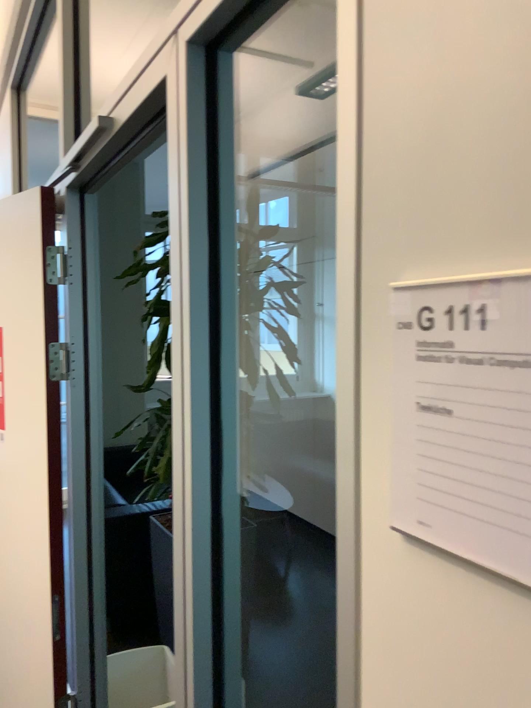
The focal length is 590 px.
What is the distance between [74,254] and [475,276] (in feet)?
5.34

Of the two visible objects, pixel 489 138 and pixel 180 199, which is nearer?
pixel 489 138

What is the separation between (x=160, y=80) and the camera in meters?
1.03

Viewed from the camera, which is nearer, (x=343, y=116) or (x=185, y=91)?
(x=343, y=116)

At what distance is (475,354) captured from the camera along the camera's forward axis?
426 mm

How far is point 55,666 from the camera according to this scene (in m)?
1.90

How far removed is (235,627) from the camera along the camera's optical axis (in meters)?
1.00

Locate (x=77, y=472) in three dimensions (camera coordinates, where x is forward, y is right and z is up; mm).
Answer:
(1884, -600, -407)

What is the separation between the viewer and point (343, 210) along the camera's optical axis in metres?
0.55

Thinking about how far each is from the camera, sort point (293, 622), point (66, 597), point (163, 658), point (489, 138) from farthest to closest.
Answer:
point (293, 622)
point (163, 658)
point (66, 597)
point (489, 138)

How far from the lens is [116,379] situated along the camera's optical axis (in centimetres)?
487

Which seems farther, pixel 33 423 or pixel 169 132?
pixel 33 423

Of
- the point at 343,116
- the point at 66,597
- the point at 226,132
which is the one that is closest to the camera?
the point at 343,116

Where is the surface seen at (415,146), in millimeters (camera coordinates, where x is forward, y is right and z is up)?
(481, 123, 164)

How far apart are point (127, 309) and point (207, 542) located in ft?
13.3

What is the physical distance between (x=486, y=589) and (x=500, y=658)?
5 cm

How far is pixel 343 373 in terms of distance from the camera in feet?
1.81

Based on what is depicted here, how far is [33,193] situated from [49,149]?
75.2 inches

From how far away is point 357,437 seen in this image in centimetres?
55

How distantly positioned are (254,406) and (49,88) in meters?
2.27

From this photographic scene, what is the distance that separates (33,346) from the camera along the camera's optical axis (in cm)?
193

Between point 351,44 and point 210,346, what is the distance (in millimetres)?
531

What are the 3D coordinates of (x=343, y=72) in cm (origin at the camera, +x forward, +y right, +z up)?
(57, 8, 26)
